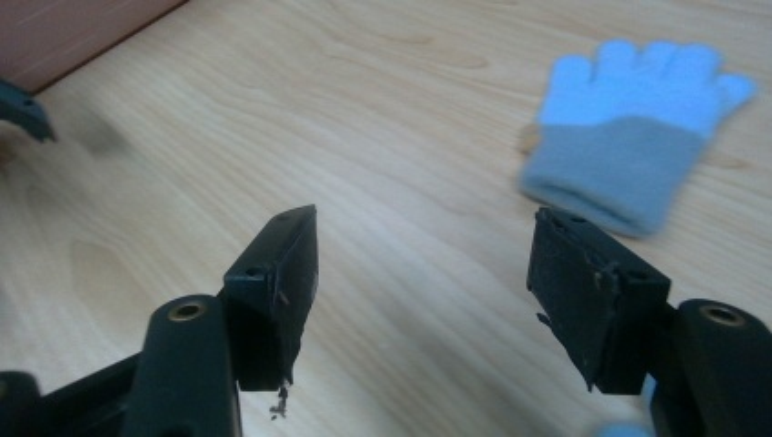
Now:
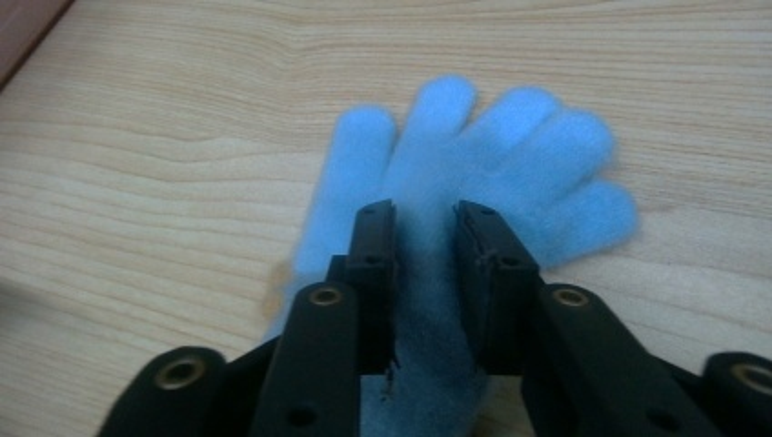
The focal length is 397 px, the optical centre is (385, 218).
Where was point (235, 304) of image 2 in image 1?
[217, 177]
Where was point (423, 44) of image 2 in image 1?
[398, 77]
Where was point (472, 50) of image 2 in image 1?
[422, 90]
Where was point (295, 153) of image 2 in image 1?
[291, 112]
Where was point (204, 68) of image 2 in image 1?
[271, 46]
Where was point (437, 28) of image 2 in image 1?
[412, 71]
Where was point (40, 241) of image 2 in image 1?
[138, 109]
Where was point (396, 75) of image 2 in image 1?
[371, 89]
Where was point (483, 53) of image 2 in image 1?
[427, 95]
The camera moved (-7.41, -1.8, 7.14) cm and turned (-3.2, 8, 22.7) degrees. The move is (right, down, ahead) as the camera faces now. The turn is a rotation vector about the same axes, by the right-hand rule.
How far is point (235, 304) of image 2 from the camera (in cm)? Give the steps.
Same point in image 1: (217, 177)
Lens distortion: small
Corrected for the turn = (217, 177) rotated by (3.2, -8, -22.7) degrees = (140, 236)
Shift in x = 140 − 235 = -95 px
Pixels from centre = 140 − 385 = -245 px
Depth = (focal length × move right − pixels from centre × move ahead) / shift = (397 × (-7.41) − (-245) × 7.14) / (-95) = (-2941.77 − (-1749.3)) / (-95) = -1192.47 / (-95) = 12.6 cm
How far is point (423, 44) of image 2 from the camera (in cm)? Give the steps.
Same point in image 1: (398, 77)
Lens distortion: small
Corrected for the turn = (398, 77) rotated by (3.2, -8, -22.7) degrees = (281, 67)
Shift in x = 281 − 423 = -142 px
Pixels from centre = 281 − 385 = -104 px
Depth = (focal length × move right − pixels from centre × move ahead) / shift = (397 × (-7.41) − (-104) × 7.14) / (-142) = (-2941.77 − (-742.56)) / (-142) = -2199.21 / (-142) = 15.5 cm
